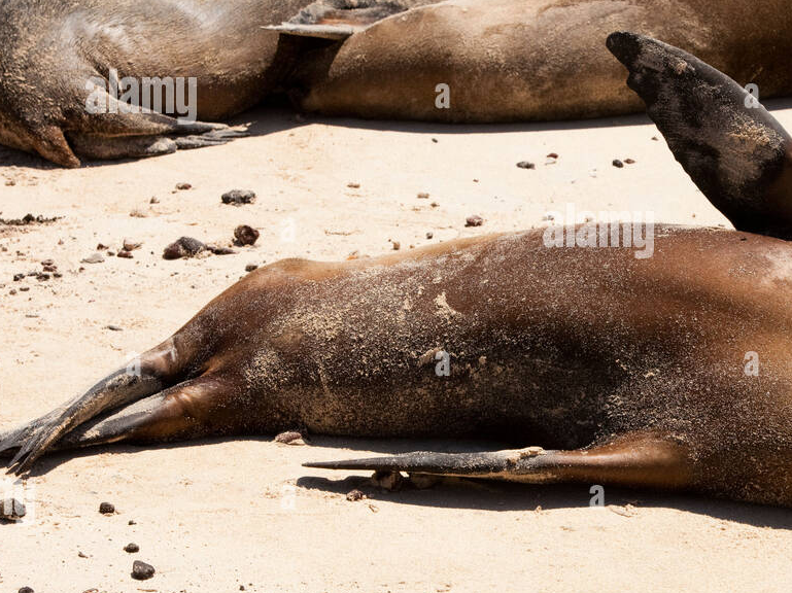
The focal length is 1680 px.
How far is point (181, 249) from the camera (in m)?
5.625
